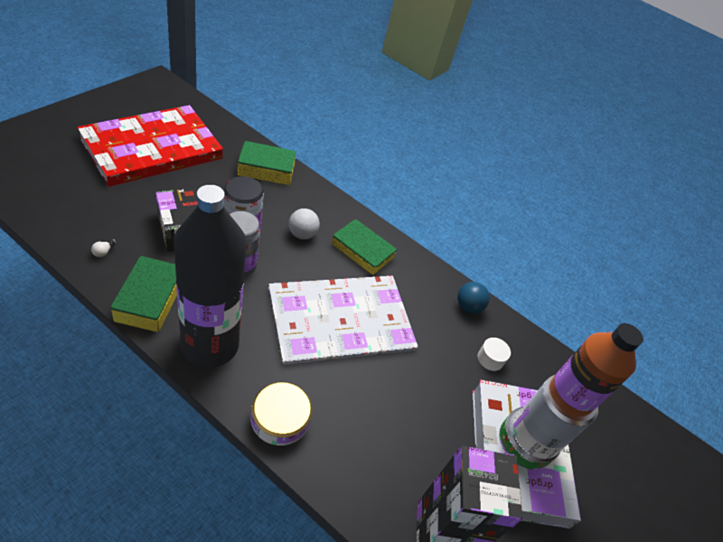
Q: Can you tell how far the bottle at (596, 369) is from the camera in cm? Use a full sentence.
A: The bottle at (596, 369) appears at a camera distance of 65.4 centimetres.
Q: Would you say the box at (471, 499) sits under 40 centimetres away from the camera? True or false?
A: false
Q: I want to know how far the sponge at (146, 294) is from the camera. (Unit: cm) Use a full sentence.
A: The distance from the camera to the sponge at (146, 294) is 87.8 centimetres.
Q: Determine the additional camera distance of the point at (483, 237) over the point at (257, 185). (Unit: cm) Use a full sentence.
A: The point at (483, 237) sits deeper in the scene than the point at (257, 185), by 131.9 centimetres.
